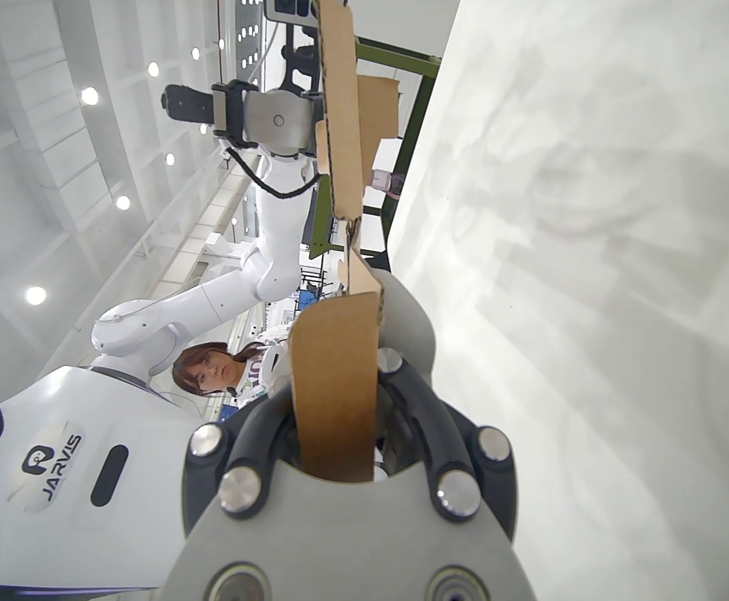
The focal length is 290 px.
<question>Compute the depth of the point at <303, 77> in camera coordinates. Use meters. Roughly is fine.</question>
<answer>That's 0.27 m.</answer>
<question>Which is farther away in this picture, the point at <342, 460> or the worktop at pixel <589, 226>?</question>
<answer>It would be the worktop at pixel <589, 226>.</answer>
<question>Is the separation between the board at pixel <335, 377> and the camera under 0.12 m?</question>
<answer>yes</answer>
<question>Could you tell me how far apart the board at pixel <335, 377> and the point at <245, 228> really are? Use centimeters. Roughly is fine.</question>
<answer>My estimate is 662 cm.</answer>
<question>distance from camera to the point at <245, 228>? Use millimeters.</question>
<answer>Around 5995 mm.</answer>
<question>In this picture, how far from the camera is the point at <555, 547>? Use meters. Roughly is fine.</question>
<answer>It's roughly 0.18 m from the lens.</answer>
